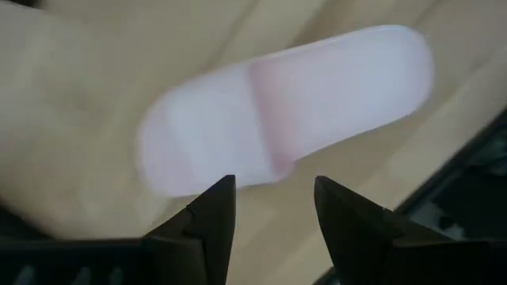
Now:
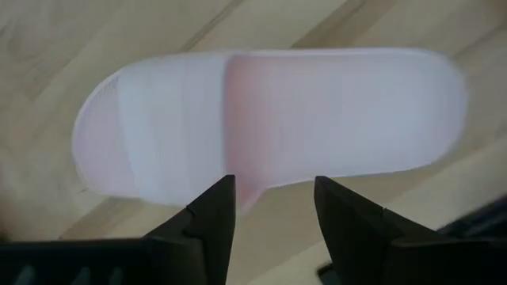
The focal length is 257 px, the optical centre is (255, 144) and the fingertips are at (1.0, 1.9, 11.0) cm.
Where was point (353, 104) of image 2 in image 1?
[347, 78]
